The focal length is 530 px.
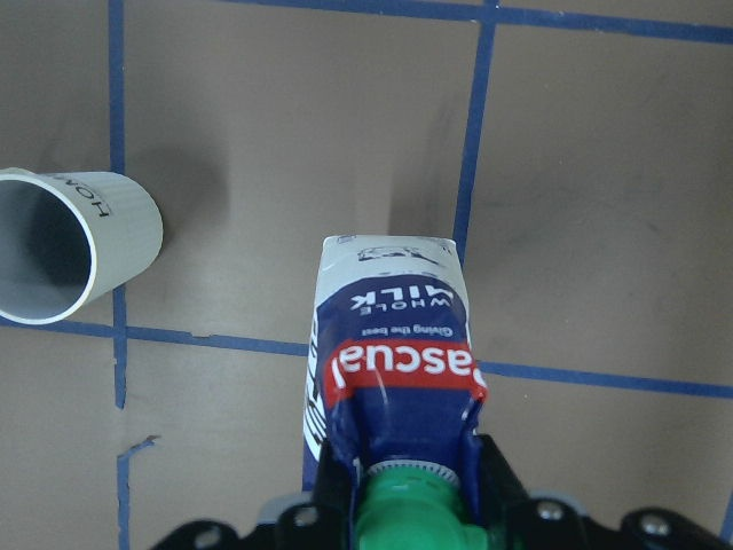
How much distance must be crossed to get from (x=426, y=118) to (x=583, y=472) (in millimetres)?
290

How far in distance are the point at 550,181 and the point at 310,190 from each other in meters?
0.163

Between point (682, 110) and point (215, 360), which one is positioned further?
point (215, 360)

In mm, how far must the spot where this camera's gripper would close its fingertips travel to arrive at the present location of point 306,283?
237

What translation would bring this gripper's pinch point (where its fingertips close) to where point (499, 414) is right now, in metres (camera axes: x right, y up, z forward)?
(0.087, -0.047, 0.240)

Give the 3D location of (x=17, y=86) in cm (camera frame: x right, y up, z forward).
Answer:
(-24.0, 12.9, 36.2)

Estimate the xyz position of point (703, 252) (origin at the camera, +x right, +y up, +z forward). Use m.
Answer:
(0.230, 0.015, 0.365)

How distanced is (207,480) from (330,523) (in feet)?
1.171

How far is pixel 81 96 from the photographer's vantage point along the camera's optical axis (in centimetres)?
36.1

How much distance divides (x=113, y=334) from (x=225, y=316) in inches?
3.44

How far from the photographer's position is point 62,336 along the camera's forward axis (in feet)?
1.327

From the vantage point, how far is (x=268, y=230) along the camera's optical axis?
1.236 ft

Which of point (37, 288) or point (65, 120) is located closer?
point (37, 288)

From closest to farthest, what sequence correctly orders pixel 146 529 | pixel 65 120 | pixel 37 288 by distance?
pixel 37 288 → pixel 65 120 → pixel 146 529

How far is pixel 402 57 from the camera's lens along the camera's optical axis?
13.59 inches

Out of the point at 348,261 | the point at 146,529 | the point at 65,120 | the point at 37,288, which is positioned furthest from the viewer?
the point at 146,529

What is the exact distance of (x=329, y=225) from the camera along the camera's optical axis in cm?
37.3

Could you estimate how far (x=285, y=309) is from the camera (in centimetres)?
39.0

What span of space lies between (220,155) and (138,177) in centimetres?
6.2

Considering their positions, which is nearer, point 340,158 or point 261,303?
point 340,158

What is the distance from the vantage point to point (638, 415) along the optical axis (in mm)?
396

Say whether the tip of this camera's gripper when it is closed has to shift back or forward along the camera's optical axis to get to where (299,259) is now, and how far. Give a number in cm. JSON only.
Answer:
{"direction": "forward", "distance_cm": 22.0}

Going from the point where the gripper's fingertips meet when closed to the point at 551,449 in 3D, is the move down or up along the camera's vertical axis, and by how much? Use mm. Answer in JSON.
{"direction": "down", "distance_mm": 75}

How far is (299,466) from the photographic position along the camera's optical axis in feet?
1.378

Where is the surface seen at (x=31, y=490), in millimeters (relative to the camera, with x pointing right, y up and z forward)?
(-280, -179, 438)

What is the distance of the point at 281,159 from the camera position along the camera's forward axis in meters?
0.364

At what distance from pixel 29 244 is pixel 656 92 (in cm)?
41.7
